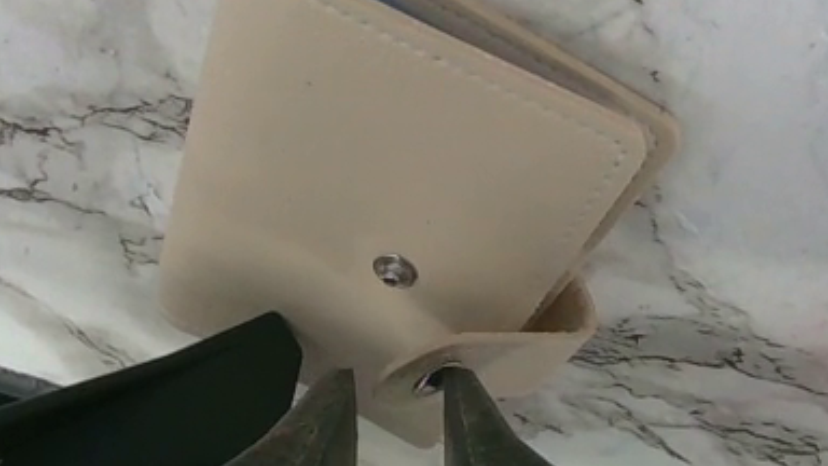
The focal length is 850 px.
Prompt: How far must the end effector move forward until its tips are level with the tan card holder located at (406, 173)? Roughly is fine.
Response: Around 1 in forward.

